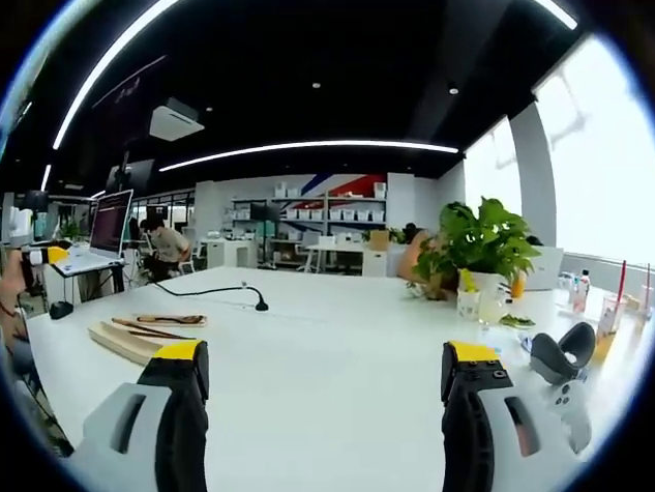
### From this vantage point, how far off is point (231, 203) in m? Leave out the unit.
5.20

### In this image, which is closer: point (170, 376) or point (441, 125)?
point (170, 376)

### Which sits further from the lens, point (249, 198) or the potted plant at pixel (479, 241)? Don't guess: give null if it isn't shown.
point (249, 198)

